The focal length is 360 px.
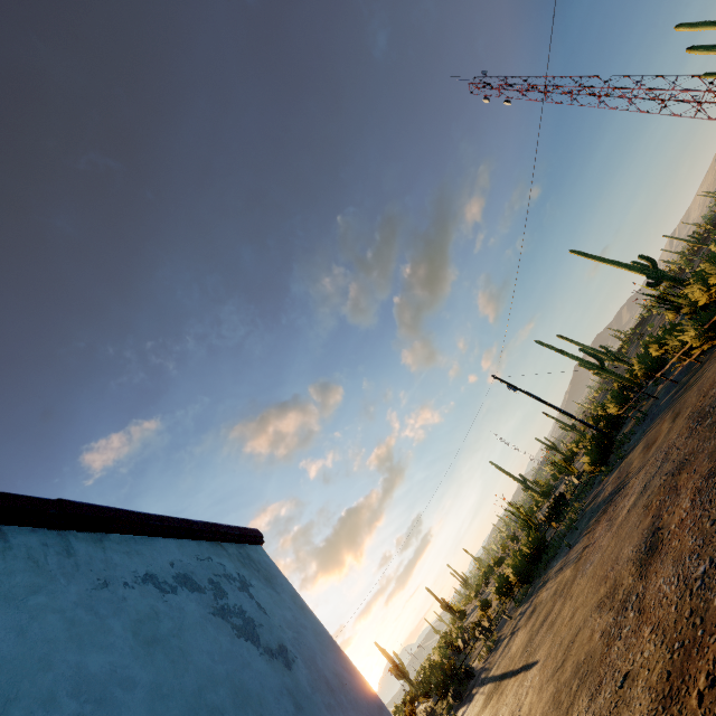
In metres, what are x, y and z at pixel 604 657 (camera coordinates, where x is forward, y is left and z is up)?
(6.35, -4.37, -5.31)

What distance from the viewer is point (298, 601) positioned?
4762 mm

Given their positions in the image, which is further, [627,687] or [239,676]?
[627,687]

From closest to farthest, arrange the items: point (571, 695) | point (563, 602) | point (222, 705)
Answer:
point (222, 705)
point (571, 695)
point (563, 602)

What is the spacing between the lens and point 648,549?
7332mm

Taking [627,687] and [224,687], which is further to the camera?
[627,687]

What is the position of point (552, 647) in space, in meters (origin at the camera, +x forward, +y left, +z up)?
(9.67, -5.24, -7.81)

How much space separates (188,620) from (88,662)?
0.98 meters

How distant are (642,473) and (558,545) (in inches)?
369

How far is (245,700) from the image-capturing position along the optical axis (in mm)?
2785

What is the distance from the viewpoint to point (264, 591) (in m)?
4.38

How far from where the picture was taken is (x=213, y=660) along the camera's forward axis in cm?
290

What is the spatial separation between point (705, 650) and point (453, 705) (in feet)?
69.8

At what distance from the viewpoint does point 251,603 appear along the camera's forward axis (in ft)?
13.0

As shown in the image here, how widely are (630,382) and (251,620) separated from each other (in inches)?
1391

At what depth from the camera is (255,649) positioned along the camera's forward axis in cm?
337

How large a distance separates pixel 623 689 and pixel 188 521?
6565 mm

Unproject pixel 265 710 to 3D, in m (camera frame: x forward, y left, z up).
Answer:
(2.84, 0.73, -2.80)

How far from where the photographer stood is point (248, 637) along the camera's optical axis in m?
3.45

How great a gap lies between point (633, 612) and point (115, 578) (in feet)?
26.6

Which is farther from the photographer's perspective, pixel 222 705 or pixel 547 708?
pixel 547 708

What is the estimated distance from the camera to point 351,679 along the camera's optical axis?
4070 mm

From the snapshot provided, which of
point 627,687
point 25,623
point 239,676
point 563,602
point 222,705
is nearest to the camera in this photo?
point 25,623
